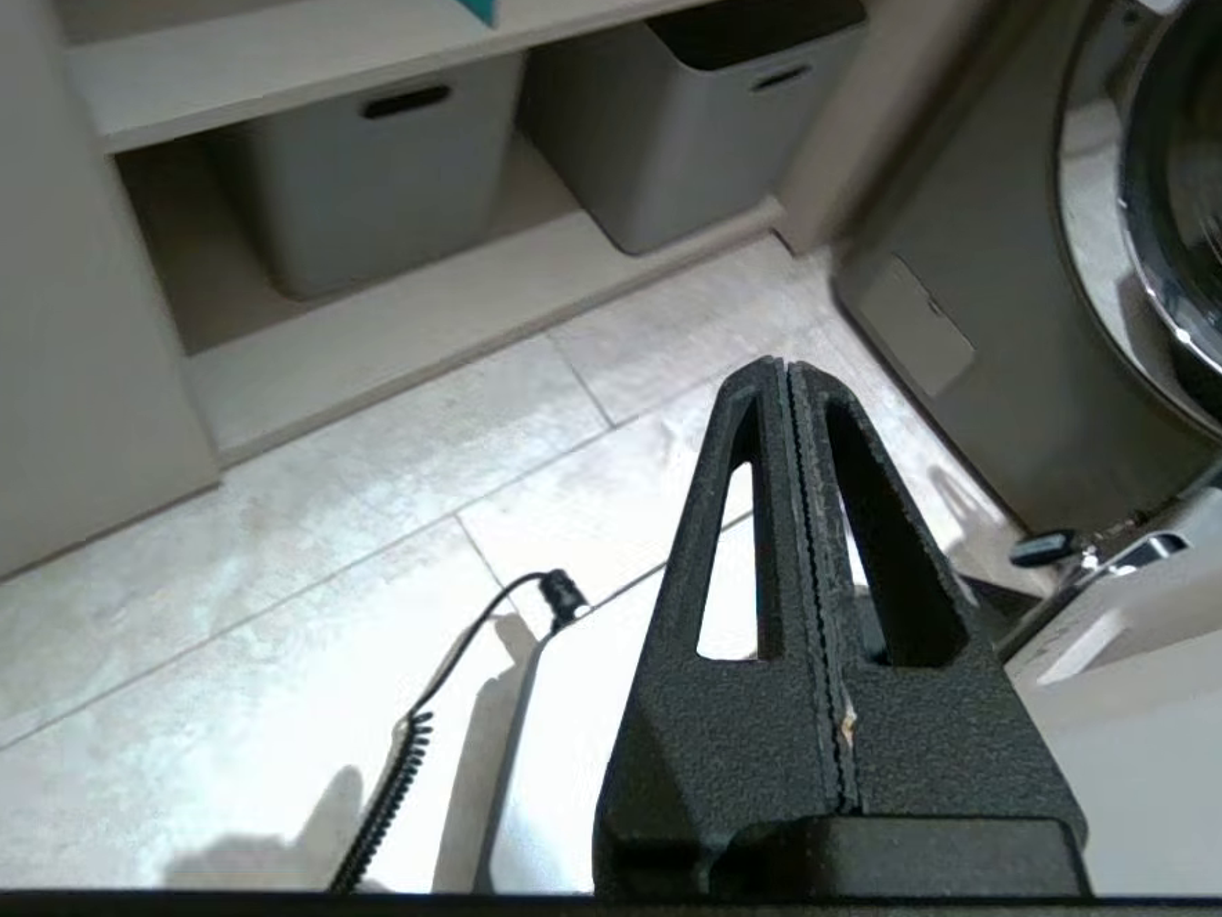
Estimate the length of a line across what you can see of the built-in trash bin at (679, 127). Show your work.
Physical size ≈ 34.9 cm
Endpoints: (549, 161), (833, 87)
Size in the image = sqrt((833 - 549)^2 + (161 - 87)^2) = 293 px
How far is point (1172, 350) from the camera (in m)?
0.843
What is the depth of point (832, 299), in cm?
122.5
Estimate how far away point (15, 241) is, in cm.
51.3
